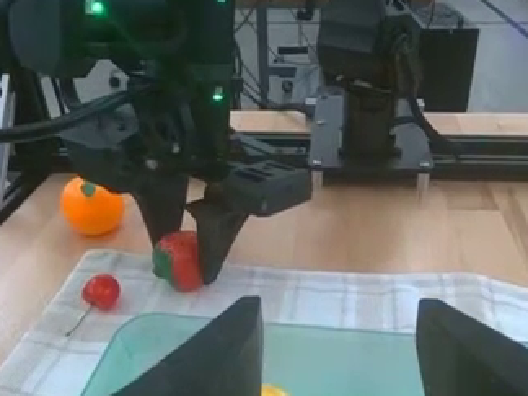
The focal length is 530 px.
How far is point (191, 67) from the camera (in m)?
0.313
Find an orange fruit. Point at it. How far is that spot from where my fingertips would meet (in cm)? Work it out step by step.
Where the fingertips would meet: at (344, 332), depth ≈ 10.9 cm
Orange fruit: at (90, 206), depth ≈ 44.8 cm
Forward = object depth - fingertip depth = 44.8 - 10.9 = 33.9 cm
Right of the fingertips ≈ -18.3 cm
Down from the fingertips ≈ -5.0 cm
Total distance = sqrt(forward^2 + right^2 + down^2) = sqrt(33.9^2 + (-18.3)^2 + (-5.0)^2) = 38.8 cm
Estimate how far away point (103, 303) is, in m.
0.378
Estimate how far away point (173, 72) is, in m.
0.311
